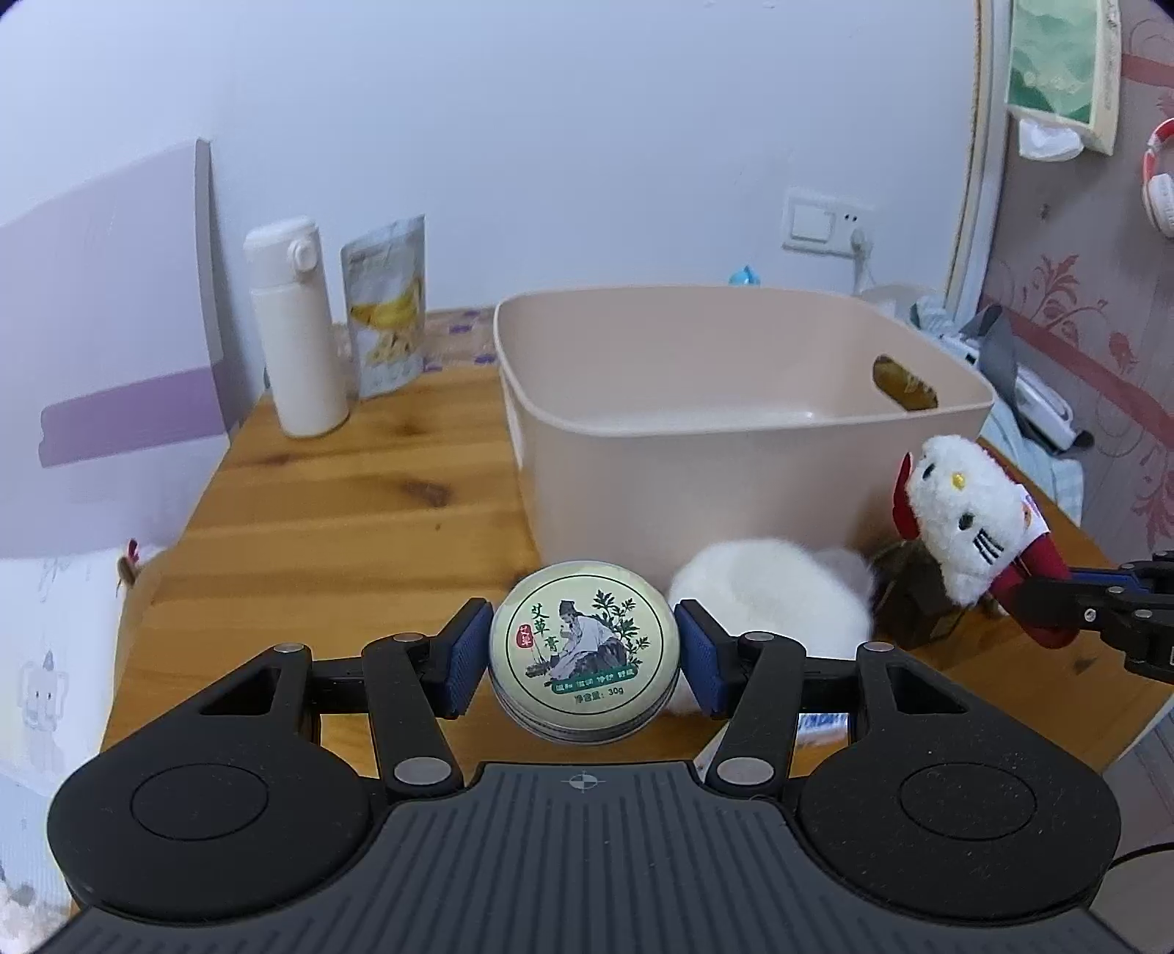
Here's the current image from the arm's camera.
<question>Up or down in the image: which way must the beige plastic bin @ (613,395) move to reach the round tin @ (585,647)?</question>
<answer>down</answer>
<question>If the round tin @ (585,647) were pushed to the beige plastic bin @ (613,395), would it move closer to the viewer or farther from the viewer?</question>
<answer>farther</answer>
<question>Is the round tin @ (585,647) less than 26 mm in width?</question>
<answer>no</answer>
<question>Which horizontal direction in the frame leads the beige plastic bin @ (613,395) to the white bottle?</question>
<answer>left</answer>
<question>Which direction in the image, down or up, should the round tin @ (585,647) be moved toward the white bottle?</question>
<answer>up</answer>
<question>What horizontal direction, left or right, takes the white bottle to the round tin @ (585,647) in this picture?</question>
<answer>right</answer>
